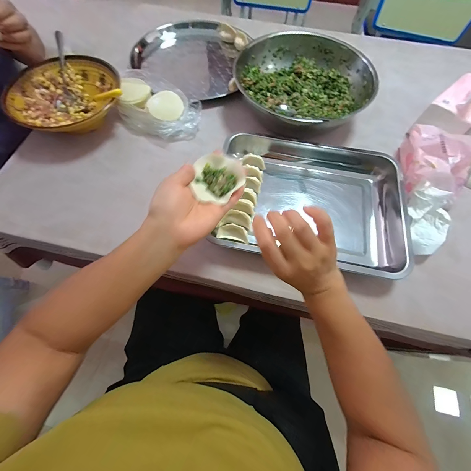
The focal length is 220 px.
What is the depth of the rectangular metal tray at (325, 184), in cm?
43.8
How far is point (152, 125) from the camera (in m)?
0.482
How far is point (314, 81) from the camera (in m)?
0.485
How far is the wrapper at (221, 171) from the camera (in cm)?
29.6
